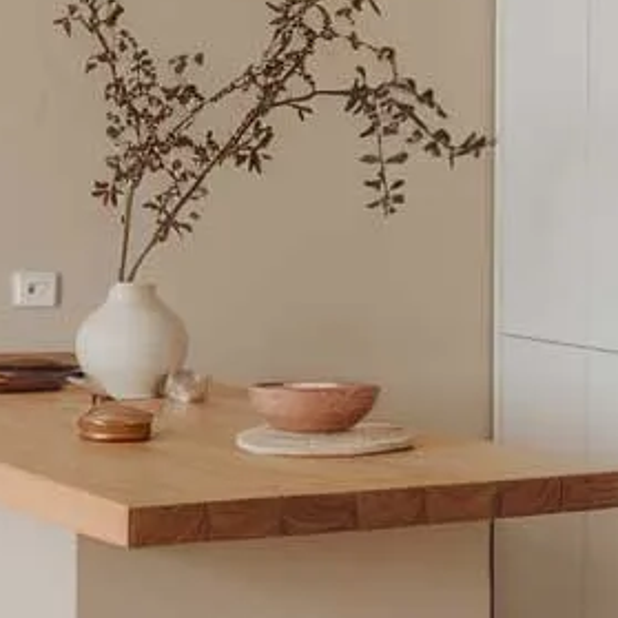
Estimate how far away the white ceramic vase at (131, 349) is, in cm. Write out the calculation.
Endpoints: (132, 280), (132, 402)
Physical span ≈ 18.9 cm
Apparent span = 402 − 280 = 122 px
Focal length ≈ 1890 px
Depth = focal length × physical span / apparent span = 1890 × 18.9 / 122 = 292.8 cm
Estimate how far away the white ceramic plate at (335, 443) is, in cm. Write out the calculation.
Endpoints: (235, 445), (412, 438)
Physical span ≈ 22.7 cm
Apparent span = √((412 − 235)² + (445 − 438)²) = 177 px
Depth = focal length × physical span / apparent span = 1890 × 22.7 / 177 = 242.4 cm
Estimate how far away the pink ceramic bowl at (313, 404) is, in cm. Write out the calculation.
Endpoints: (249, 402), (377, 402)
Physical span ≈ 16.9 cm
Apparent span = 377 − 249 = 128 px
Depth = focal length × physical span / apparent span = 1890 × 16.9 / 128 = 249.5 cm
